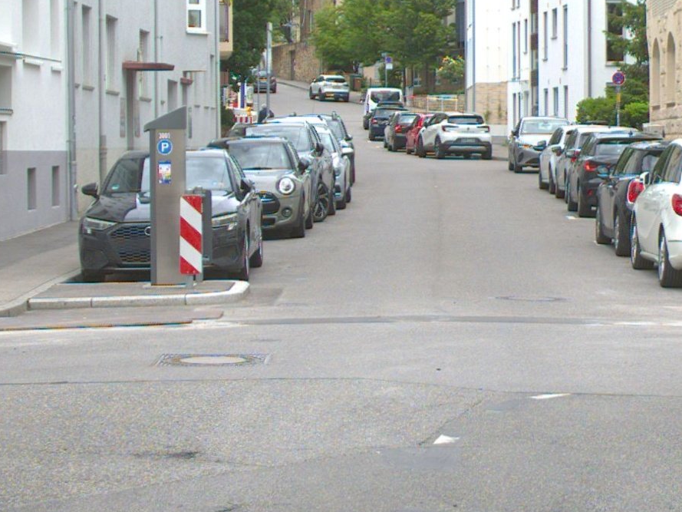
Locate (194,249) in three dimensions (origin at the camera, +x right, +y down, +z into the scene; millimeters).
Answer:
(-1404, -62, 25340)

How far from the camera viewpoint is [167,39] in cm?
5238

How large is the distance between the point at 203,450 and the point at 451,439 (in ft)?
4.47

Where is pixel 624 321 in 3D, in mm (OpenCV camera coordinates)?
(2438, 560, 22560)

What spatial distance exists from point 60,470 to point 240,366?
16.9 feet

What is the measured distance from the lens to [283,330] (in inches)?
840

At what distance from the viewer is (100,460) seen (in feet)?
44.3

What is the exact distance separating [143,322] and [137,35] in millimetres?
25730

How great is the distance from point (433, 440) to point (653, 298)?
1216 cm

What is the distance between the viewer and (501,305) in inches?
959

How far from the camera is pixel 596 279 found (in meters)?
28.6

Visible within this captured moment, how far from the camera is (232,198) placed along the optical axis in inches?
1002

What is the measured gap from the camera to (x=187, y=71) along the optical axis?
180 ft

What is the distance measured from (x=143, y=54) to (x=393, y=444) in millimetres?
34259

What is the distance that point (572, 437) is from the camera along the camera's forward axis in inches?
566

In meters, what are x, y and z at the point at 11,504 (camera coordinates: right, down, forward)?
(-1.48, 1.11, 11.93)

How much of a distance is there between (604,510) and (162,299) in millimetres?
13698

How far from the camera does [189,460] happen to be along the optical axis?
13514mm
